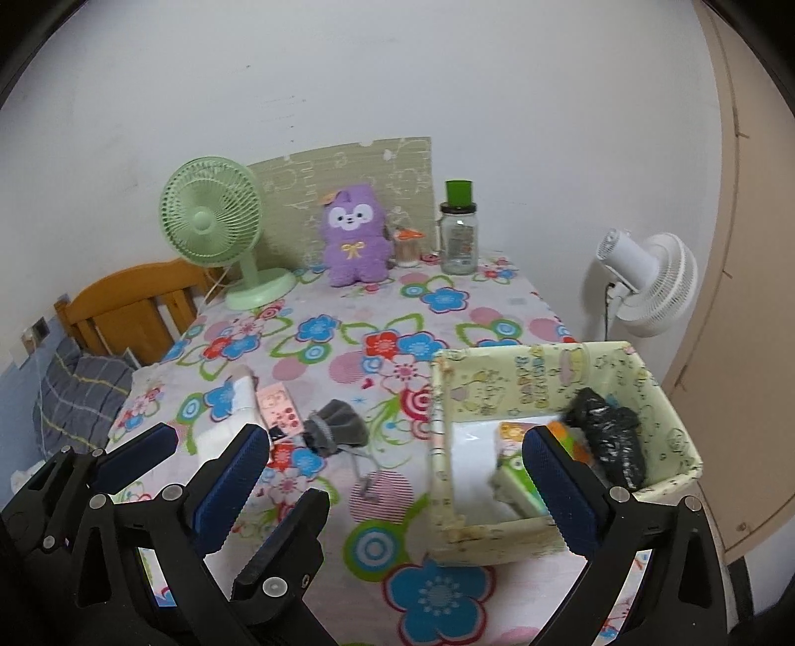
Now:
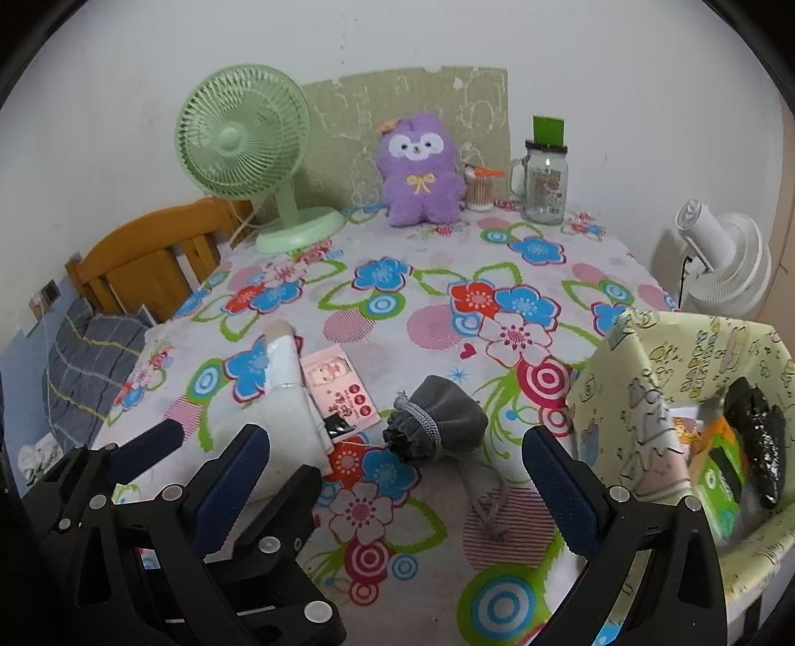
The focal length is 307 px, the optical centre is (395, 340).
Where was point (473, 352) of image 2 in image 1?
[372, 384]
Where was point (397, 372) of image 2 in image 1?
[318, 399]
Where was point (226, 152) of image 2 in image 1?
[200, 231]
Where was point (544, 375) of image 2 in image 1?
[421, 398]
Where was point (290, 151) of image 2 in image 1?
[250, 229]
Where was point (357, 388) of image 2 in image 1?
[290, 409]
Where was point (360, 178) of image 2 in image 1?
[309, 242]
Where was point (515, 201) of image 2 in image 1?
[437, 255]
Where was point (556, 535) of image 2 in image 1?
[414, 504]
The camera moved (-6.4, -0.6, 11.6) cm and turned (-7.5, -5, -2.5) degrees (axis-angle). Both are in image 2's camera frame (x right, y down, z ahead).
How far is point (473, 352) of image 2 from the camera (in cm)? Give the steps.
In image 1: (372, 384)
Lens distortion: small
Without the rotation = (372, 384) rotated by (7.5, 5, 2.5) degrees = (398, 343)
Disparity in x = 398 - 473 = -75 px
Pixels from centre = 398 - 395 = 3 px
Depth = (focal length · move right - pixels from centre · move ahead) / disparity = (307 · (-6.4) - 3 · 11.6) / (-75) = (-1964.8 - 34.8) / (-75) = -1999.6 / (-75) = 26.7 cm
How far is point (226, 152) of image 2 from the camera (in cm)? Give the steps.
In image 1: (200, 231)
Lens distortion: too large to triangulate
Estimated depth ≈ 31.1 cm
